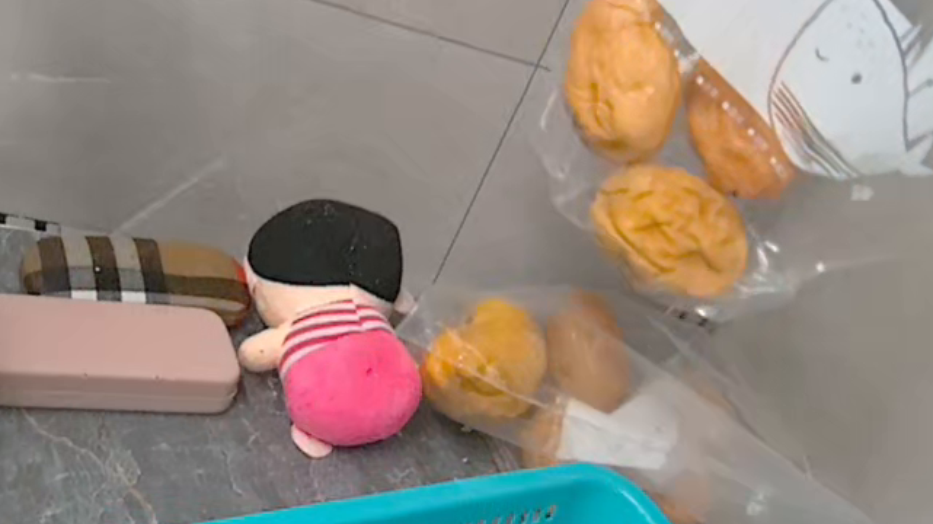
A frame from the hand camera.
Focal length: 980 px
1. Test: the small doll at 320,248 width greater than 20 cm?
no
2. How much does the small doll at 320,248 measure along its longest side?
About 16.6 cm, I think.
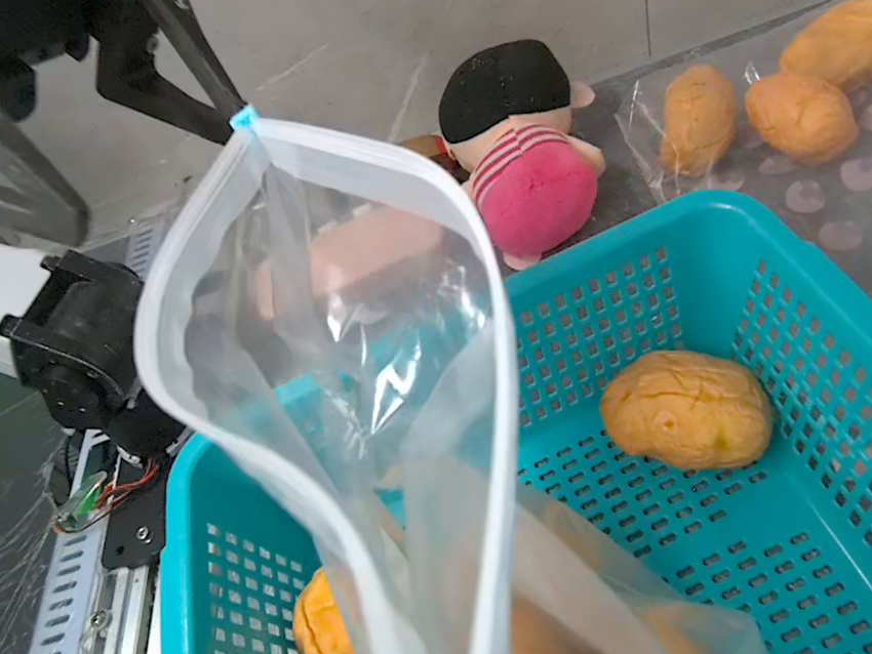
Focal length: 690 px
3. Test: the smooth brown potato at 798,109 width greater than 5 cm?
yes
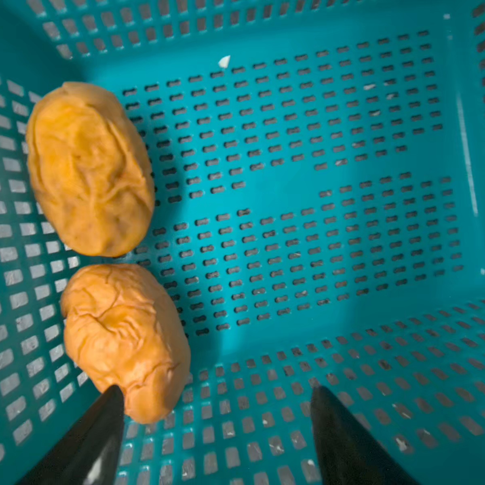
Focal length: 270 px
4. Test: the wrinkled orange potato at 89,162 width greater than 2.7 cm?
yes
